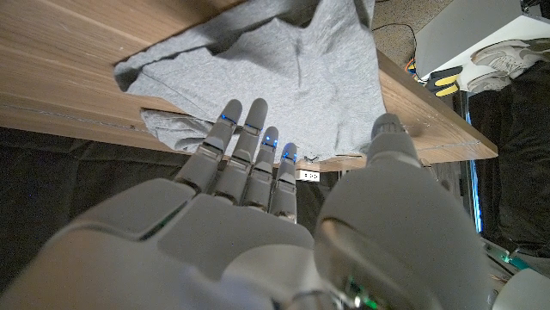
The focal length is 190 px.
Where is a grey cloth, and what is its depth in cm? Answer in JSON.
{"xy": [247, 57], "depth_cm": 18.5}
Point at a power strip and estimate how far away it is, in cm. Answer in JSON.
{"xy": [304, 176], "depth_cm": 100.5}
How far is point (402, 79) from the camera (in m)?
0.23
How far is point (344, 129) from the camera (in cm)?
35.4
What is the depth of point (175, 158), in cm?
73.5
